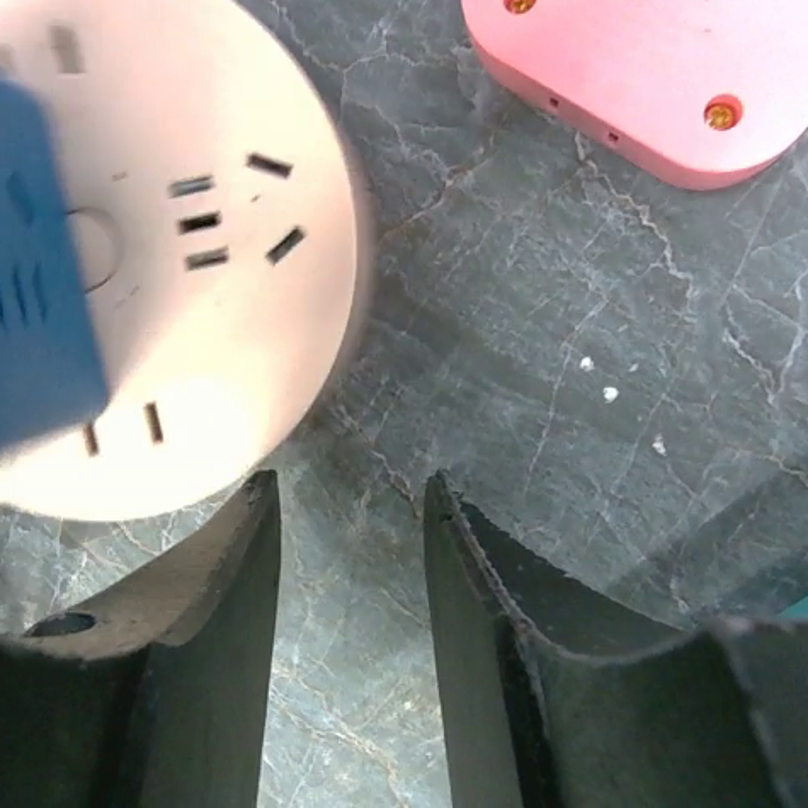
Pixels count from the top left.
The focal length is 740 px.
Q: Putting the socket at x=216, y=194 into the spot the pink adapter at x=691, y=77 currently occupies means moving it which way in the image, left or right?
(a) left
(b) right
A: b
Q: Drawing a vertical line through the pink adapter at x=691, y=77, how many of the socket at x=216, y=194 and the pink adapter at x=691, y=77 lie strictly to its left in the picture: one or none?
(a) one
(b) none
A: a
